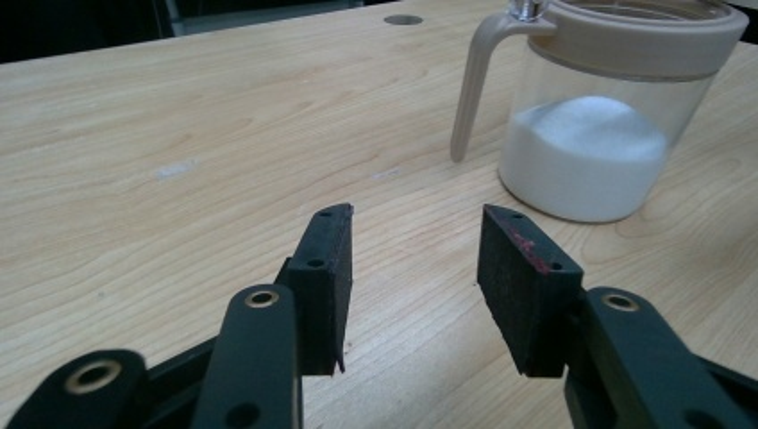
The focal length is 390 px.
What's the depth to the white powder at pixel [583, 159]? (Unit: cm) I'd estimate 18 cm.
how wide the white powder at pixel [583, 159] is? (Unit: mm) Looks like 72 mm.
